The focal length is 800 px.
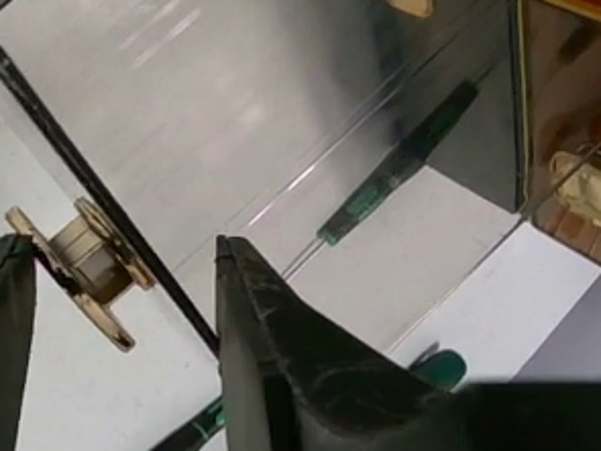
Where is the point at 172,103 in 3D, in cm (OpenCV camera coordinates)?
(-5.1, -4.9, 31.4)

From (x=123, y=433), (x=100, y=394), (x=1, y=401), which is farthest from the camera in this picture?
(x=123, y=433)

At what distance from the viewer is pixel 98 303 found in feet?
0.49

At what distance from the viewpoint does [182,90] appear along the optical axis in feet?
1.03

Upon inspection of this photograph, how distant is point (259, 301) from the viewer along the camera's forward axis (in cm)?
10.8

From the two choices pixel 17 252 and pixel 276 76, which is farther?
pixel 276 76

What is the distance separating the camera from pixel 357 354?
93 mm

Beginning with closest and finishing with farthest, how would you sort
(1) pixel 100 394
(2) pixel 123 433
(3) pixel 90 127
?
1. (3) pixel 90 127
2. (1) pixel 100 394
3. (2) pixel 123 433

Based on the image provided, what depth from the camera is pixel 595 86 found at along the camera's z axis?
29.7 centimetres

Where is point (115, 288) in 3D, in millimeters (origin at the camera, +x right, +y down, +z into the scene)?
(-35, 12, 150)

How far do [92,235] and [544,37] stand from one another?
202 mm

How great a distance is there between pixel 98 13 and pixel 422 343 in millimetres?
461

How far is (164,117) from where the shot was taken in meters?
0.32

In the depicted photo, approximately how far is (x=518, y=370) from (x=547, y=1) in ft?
2.28

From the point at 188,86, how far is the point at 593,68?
145mm

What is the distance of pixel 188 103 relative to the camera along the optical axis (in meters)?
0.32

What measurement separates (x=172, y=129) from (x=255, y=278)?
0.21m

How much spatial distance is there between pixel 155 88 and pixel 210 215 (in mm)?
86

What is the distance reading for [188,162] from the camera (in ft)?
1.12

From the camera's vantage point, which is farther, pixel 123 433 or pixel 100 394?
pixel 123 433

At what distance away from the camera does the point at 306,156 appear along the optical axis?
0.41 meters

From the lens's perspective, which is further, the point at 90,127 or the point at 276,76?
the point at 276,76

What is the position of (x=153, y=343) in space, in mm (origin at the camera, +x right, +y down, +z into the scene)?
(-72, 58, 391)
